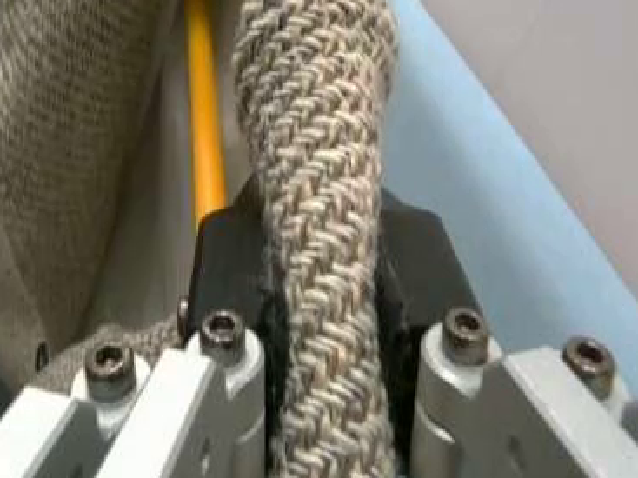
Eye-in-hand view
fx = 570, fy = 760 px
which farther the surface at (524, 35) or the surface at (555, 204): The surface at (524, 35).
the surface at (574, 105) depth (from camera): 722 millimeters.
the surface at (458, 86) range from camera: 741 millimeters.
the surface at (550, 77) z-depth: 743 millimeters.
